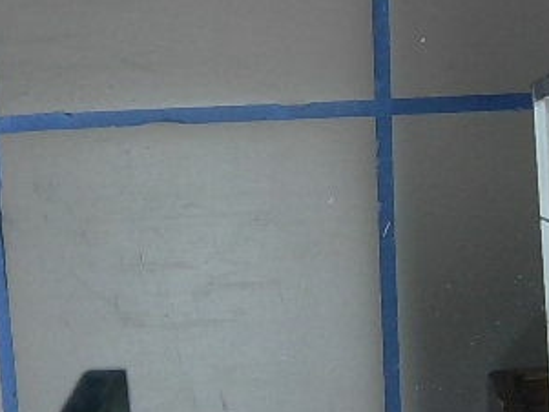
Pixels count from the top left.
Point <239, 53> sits 49.9 cm from the camera.
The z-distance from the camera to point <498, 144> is 49.3 cm.
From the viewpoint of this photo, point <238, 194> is 51.2 cm away.
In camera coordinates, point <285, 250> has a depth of 51.4 cm.
